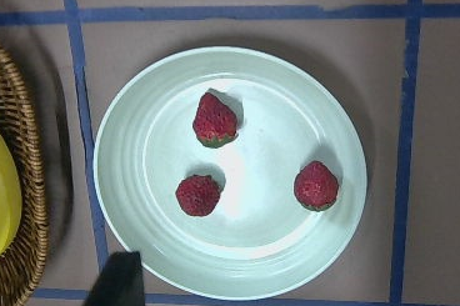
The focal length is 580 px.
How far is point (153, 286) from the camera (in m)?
0.483
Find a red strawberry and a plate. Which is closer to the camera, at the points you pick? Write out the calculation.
Red strawberry: at (316, 185), depth ~ 40.4 cm
Plate: at (260, 245), depth ~ 45.0 cm
Comparison: 40.4 < 45.0
Closer: red strawberry
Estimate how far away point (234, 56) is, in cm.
39.0
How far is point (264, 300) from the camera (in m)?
0.477
